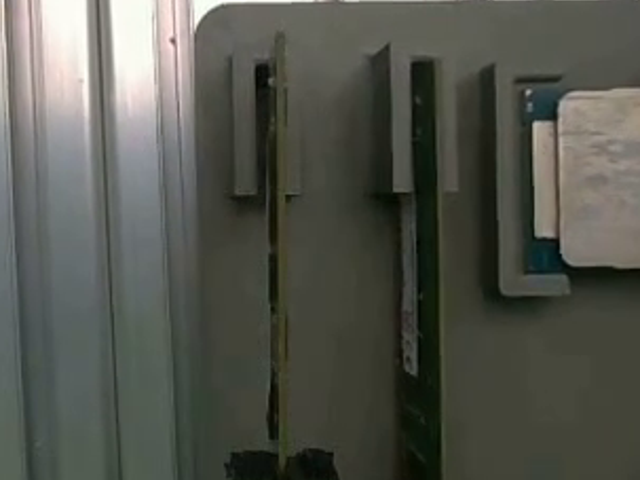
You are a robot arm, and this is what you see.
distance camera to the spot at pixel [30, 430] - 21 centimetres
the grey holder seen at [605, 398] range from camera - 23 centimetres
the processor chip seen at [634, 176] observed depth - 21 centimetres
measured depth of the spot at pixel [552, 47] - 22 centimetres
